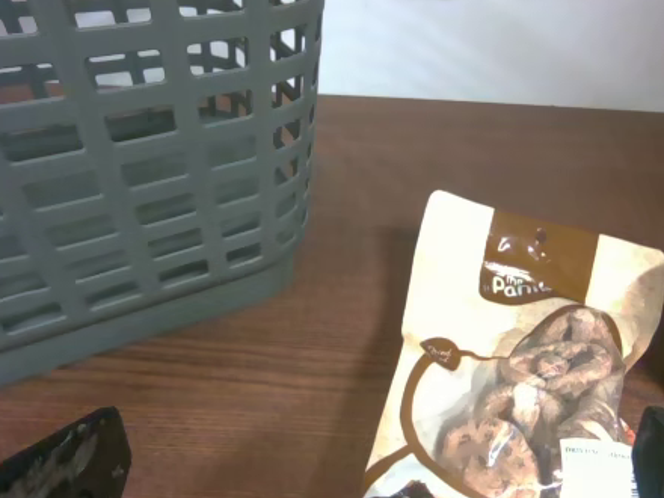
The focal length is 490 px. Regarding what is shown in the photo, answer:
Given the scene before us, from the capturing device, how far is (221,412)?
268 millimetres

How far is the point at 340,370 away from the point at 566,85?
47.8cm

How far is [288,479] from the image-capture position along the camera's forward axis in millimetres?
238

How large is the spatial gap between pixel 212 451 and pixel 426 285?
0.15m

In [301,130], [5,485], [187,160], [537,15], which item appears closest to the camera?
[5,485]

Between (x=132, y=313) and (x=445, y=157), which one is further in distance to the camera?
(x=445, y=157)

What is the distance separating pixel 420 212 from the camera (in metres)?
0.41

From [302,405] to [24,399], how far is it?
0.15 m

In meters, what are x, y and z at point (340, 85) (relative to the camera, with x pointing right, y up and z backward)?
(0.011, 0.197, -0.594)

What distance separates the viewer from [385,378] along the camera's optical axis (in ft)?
0.92

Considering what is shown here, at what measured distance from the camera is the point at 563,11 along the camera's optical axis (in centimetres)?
51.4

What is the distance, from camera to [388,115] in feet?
1.82

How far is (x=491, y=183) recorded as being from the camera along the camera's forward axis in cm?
44.4

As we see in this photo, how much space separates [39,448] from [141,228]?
0.570 feet

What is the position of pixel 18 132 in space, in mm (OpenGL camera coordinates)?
(-113, 43, -190)

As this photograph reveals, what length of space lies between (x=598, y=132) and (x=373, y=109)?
258mm

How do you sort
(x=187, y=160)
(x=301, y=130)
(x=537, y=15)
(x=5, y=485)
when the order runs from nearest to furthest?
1. (x=5, y=485)
2. (x=187, y=160)
3. (x=301, y=130)
4. (x=537, y=15)

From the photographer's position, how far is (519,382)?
0.782 feet

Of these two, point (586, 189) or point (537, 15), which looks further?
point (537, 15)

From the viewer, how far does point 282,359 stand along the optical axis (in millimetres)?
294

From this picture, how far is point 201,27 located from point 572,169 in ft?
1.29

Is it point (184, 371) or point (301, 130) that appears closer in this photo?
point (301, 130)

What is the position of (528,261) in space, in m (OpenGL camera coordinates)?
(0.126, -0.008, -0.301)
